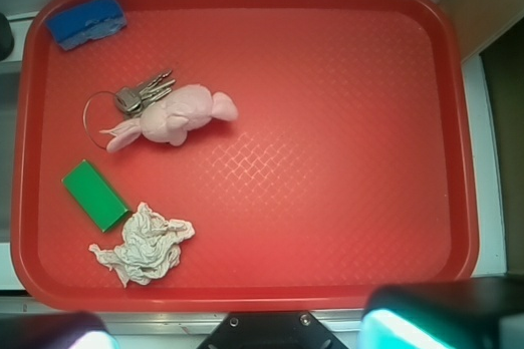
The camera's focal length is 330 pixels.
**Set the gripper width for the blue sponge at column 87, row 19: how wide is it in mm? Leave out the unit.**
36

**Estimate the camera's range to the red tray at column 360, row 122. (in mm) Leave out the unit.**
312

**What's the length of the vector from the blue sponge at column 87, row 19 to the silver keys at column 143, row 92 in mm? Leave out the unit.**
89

